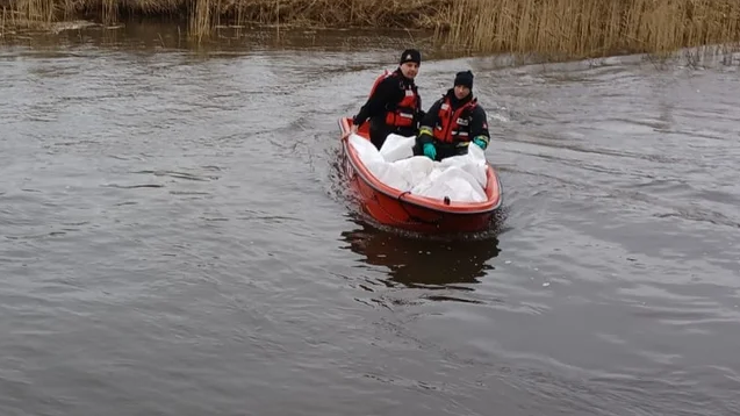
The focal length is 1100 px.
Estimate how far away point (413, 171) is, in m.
8.789
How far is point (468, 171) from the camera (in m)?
8.789
